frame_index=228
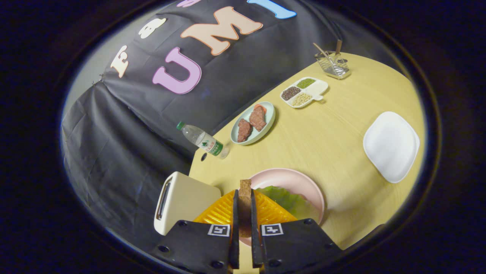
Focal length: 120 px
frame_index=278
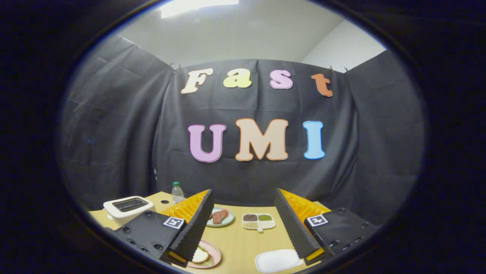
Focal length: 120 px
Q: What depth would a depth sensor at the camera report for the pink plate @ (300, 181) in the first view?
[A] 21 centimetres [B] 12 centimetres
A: [A]
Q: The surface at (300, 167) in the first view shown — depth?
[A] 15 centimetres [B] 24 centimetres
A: [B]
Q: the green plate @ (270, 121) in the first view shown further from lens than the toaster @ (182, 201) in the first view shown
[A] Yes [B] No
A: [A]
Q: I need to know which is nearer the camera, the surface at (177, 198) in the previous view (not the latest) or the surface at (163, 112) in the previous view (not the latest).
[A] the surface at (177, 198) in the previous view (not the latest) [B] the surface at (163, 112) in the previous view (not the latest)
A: [A]
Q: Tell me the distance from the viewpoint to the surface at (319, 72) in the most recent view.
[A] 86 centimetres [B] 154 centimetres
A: [A]
